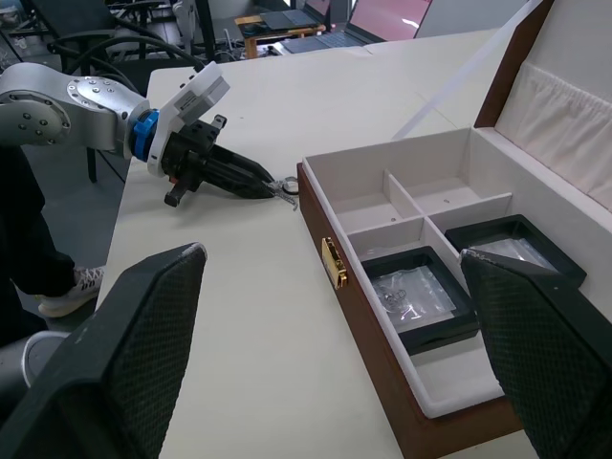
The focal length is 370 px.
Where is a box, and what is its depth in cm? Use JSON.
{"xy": [424, 334], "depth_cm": 22.3}
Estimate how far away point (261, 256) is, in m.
0.308
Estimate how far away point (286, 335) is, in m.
0.252
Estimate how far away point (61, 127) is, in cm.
32.6
